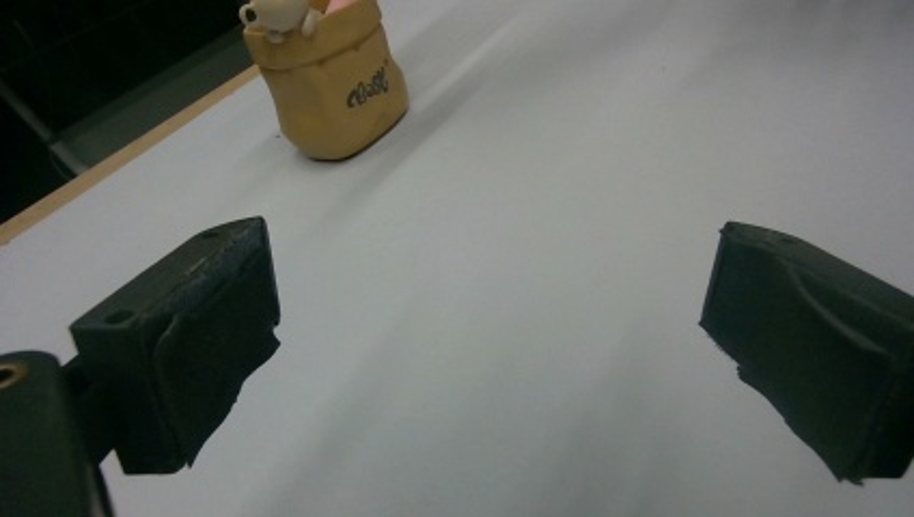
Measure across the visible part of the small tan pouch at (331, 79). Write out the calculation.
True size ≈ 6.9 cm
Endpoints: (315, 32), (358, 152)
Size in pixels = √((358 - 315)² + (152 - 32)²) = 127 px
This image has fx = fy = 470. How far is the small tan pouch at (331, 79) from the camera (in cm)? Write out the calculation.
Distance from the camera = focal length × true size / size in pixels = 470 × 6.9 / 127 = 25.5 cm
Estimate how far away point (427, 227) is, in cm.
22.6
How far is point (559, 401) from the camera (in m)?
0.150
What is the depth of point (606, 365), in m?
0.155
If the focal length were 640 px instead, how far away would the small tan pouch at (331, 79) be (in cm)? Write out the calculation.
Distance from the camera = focal length × true size / size in pixels = 640 × 6.9 / 127 = 34.8 cm
